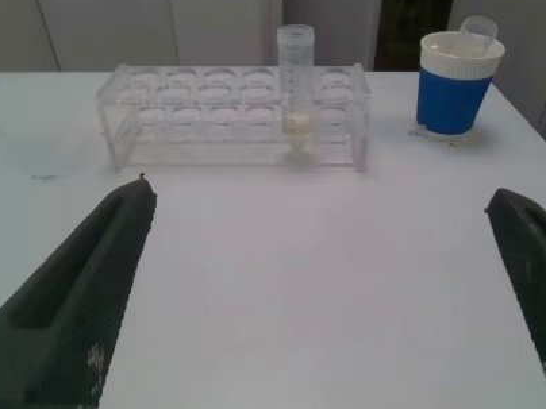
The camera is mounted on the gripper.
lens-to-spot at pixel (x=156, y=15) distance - 1314 mm
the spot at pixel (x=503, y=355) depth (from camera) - 253 mm
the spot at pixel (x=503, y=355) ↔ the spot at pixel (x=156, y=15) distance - 1332 mm
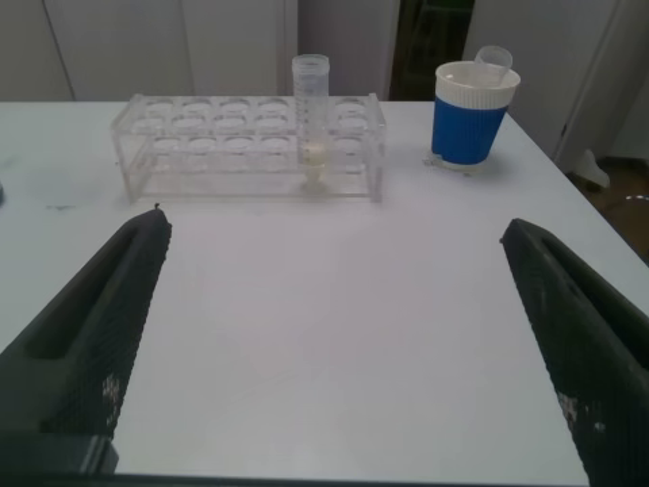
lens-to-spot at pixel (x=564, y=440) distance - 241 mm
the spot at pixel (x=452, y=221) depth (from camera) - 395 mm
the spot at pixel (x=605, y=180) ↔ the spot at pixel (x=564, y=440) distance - 1796 mm
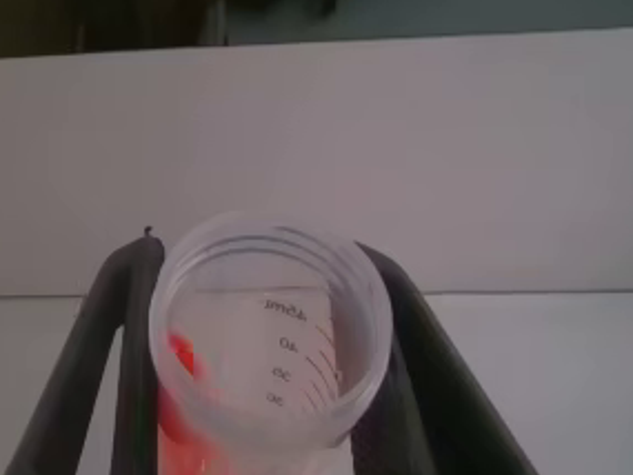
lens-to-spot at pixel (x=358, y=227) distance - 1188 mm
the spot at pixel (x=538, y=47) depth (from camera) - 1157 mm
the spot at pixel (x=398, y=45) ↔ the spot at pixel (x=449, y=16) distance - 2859 mm
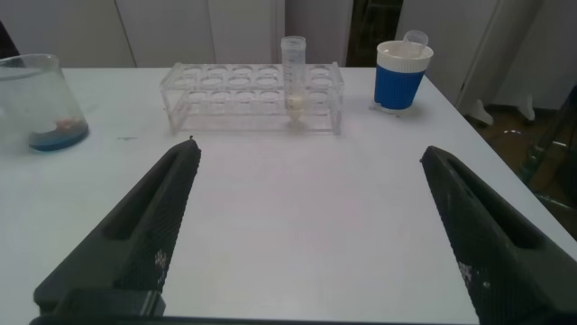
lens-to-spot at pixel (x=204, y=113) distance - 423 mm
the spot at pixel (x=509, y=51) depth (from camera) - 1568 mm
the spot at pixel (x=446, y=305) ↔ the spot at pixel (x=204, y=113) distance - 364 mm
